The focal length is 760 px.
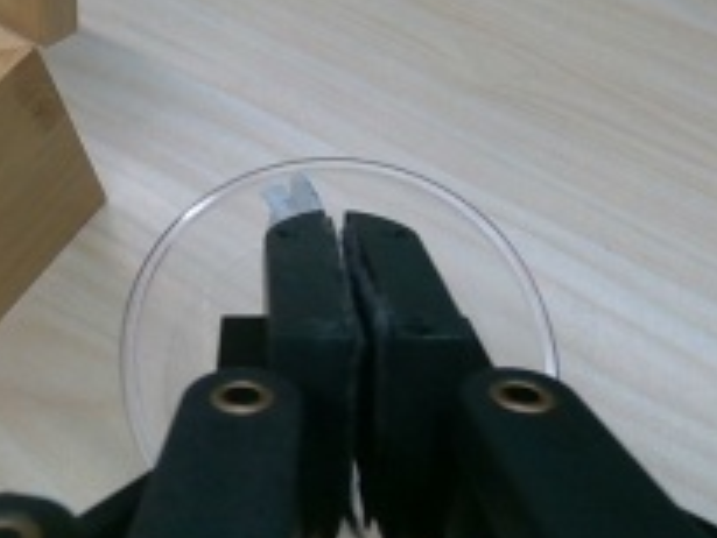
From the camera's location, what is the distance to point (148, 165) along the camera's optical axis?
24.6cm

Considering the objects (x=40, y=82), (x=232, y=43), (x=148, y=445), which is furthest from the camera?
(x=232, y=43)

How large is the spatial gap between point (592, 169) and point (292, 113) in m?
0.100

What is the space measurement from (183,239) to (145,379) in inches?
1.78

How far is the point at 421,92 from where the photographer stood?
10.41 inches

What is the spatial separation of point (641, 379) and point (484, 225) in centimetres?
6.2

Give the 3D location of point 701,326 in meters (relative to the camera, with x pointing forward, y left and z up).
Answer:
(0.232, -0.097, -0.016)

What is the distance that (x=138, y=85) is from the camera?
10.23 inches

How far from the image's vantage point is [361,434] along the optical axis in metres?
0.084

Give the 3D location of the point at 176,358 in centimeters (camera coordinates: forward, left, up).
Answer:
(21.6, 5.3, -2.6)

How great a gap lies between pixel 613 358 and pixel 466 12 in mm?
136

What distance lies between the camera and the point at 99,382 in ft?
0.701

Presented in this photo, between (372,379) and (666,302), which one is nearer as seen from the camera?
(372,379)

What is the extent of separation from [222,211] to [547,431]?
0.182m

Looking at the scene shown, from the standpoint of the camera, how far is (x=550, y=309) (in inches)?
9.14

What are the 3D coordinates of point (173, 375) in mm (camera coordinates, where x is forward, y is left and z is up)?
(214, 53, -30)

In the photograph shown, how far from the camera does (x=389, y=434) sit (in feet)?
0.266

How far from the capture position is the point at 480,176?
0.251 m

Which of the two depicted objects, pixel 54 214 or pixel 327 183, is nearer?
pixel 54 214

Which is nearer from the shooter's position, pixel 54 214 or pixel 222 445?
pixel 222 445

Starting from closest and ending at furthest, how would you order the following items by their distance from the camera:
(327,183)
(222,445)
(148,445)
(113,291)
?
(222,445)
(148,445)
(113,291)
(327,183)

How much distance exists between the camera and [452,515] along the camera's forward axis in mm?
79

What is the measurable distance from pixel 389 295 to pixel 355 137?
0.172 meters
